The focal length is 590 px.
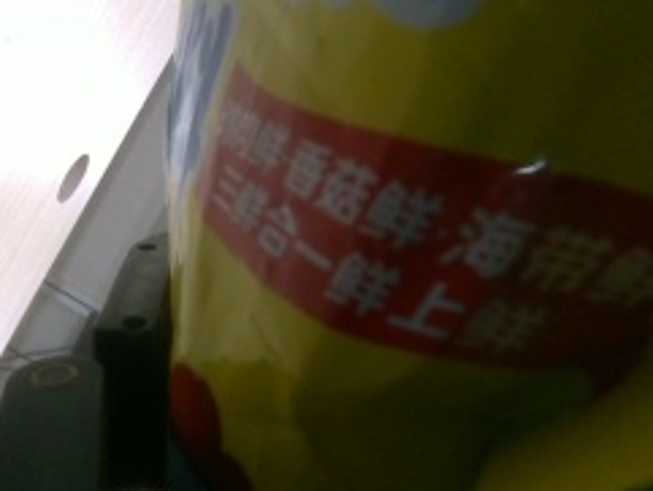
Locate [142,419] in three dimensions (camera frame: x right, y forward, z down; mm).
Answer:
(-27, 82, 25)

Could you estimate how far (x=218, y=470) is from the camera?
2.73 inches

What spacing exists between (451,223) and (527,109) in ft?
0.035

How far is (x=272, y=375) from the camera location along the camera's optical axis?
0.062 metres

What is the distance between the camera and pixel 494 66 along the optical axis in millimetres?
48

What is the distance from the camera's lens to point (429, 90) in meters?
0.049

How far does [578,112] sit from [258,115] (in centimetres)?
2.7

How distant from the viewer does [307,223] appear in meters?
0.056

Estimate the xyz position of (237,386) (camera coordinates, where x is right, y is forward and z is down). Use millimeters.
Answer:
(-10, 65, 16)

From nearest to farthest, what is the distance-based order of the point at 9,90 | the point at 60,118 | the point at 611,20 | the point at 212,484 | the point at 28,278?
1. the point at 611,20
2. the point at 212,484
3. the point at 9,90
4. the point at 60,118
5. the point at 28,278

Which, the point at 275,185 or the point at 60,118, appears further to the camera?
the point at 60,118

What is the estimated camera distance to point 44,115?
1.222 feet

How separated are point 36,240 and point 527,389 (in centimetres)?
51.0

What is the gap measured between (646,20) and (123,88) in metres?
0.522

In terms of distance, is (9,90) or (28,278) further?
(28,278)

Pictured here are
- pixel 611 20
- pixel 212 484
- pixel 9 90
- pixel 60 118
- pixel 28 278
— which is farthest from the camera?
pixel 28 278

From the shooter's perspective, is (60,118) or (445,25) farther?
(60,118)

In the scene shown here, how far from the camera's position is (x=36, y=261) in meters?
0.524

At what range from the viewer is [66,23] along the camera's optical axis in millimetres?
335

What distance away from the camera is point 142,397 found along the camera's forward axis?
82 mm

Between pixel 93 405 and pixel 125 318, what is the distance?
0.73 inches

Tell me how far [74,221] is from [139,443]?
0.547 meters

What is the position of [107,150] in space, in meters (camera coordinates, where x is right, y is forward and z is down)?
(-0.218, 0.559, -0.095)
